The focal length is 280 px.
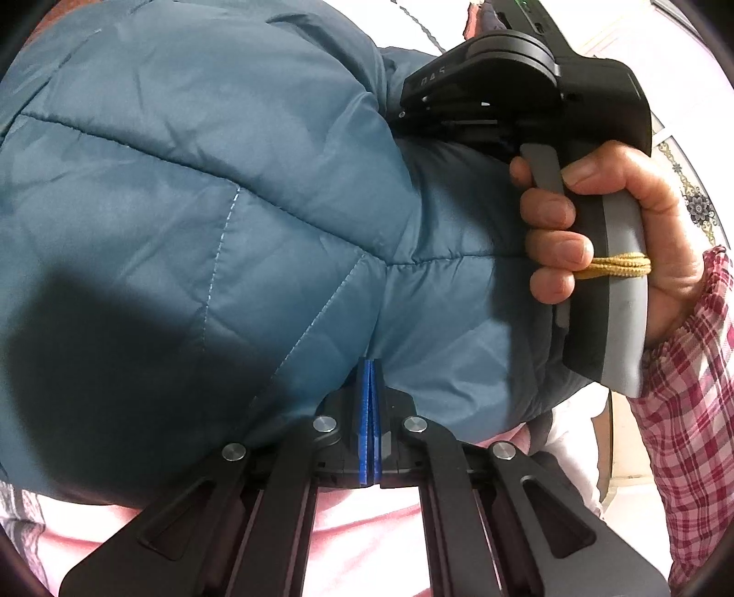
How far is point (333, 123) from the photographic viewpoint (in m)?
0.09

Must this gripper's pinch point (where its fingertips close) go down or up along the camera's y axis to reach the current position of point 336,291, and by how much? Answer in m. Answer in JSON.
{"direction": "up", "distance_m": 0.038}

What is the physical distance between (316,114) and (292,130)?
0.046 ft

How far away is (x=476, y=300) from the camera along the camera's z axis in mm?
121

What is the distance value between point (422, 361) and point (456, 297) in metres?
0.03

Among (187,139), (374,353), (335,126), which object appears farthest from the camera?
(374,353)

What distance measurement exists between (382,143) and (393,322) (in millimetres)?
76

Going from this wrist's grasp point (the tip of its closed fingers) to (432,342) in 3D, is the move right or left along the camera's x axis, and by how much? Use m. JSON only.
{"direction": "right", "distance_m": 0.029}

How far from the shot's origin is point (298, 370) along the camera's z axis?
0.09 metres

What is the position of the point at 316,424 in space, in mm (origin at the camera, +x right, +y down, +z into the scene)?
(-14, 36, 75)

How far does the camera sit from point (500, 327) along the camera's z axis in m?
0.13

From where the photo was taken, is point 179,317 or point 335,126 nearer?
point 179,317

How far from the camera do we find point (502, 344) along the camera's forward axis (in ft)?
0.42

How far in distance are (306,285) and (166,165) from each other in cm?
6.0

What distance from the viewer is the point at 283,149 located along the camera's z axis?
3.02 inches

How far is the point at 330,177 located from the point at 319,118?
0.079 feet

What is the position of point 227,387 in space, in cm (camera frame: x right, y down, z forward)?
(-4.2, 2.7, 7.7)

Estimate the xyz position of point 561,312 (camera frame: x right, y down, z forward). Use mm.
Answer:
(97, 6, 114)

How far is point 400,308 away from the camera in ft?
0.36

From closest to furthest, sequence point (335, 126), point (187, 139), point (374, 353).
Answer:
point (187, 139)
point (335, 126)
point (374, 353)

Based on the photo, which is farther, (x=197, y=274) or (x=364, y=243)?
(x=364, y=243)

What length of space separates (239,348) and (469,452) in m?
0.07

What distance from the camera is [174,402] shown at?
0.218ft

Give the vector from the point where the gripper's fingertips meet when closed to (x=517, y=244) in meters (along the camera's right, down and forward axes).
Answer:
(0.083, -0.064, 0.003)

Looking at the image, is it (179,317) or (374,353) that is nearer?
(179,317)

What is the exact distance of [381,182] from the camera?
0.10 meters

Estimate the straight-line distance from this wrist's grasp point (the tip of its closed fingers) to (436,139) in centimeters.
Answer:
13.4
